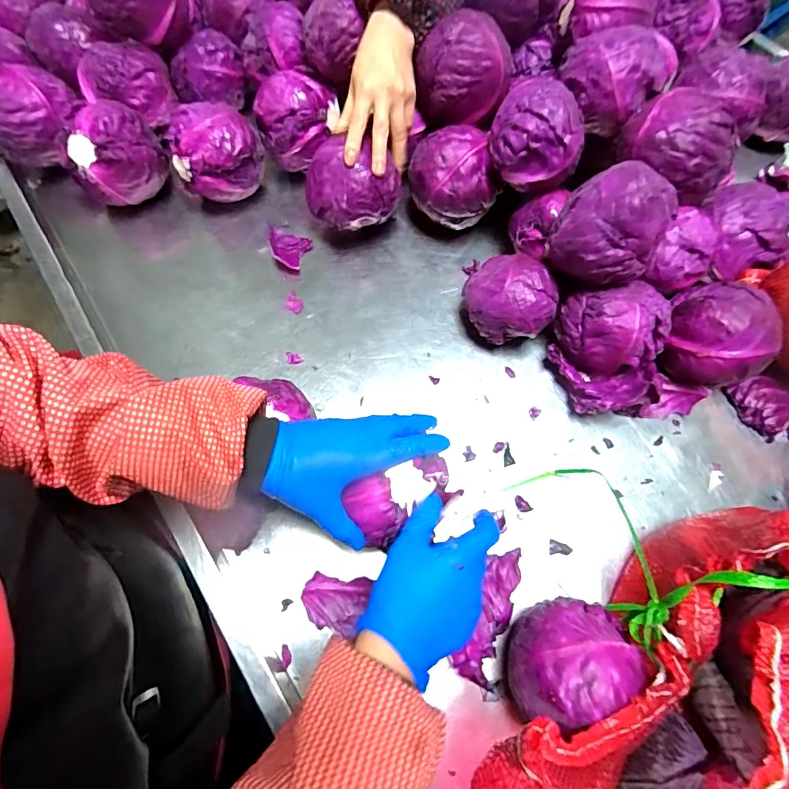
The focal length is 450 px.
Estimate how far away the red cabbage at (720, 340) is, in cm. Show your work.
Edge pixels: (667, 339), (782, 338)
Real size: about 12.7 cm
Size in pixels = sqrt((782 - 667)^2 + (339 - 338)^2) = 115 px
Distance = focal length * real size / size in pixels = 450 * 12.7 / 115 = 49.7 cm
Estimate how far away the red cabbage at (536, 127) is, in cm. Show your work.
Edge pixels: (537, 76), (537, 192)
Real size: about 12.6 cm
Size in pixels = 192 - 76 = 116 px
Distance = focal length * real size / size in pixels = 450 * 12.6 / 116 = 48.9 cm
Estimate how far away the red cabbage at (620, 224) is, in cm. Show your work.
Edge pixels: (645, 163), (579, 281)
Real size: about 13.2 cm
Size in pixels = sqrt((645 - 579)^2 + (281 - 163)^2) = 135 px
Distance = focal length * real size / size in pixels = 450 * 13.2 / 135 = 44.0 cm
